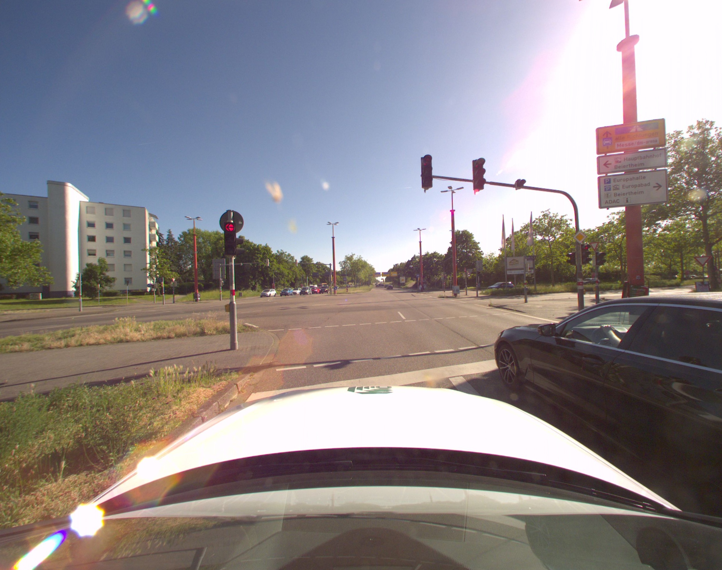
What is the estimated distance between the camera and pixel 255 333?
903 centimetres

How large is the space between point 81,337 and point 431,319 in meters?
12.3

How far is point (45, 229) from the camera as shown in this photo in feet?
163

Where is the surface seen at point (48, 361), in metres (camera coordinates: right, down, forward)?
(-7.34, 1.78, 6.25)

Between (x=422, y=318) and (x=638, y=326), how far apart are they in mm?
10002

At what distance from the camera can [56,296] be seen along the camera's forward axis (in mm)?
47269

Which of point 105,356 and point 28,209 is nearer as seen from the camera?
point 105,356

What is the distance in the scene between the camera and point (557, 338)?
9.77ft

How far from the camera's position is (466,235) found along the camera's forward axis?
65280mm

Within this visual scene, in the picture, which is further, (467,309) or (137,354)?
(467,309)

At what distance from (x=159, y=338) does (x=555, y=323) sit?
35.0ft

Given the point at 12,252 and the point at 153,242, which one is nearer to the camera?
the point at 12,252

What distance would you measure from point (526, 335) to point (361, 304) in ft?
61.7

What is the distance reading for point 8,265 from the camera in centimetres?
3416

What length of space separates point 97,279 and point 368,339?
5643 cm

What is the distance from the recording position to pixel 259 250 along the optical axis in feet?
212

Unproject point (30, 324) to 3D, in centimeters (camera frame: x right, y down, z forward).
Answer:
(-1939, 233, 1562)

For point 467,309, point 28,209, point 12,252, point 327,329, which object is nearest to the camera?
point 327,329

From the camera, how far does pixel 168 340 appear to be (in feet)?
27.9

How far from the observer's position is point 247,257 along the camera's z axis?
2483 inches

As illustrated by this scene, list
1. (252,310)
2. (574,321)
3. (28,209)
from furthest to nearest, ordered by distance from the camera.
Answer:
(28,209)
(252,310)
(574,321)

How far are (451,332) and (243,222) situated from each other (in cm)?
694

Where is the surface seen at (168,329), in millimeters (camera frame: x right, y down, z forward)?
(-6763, 1578, 9268)
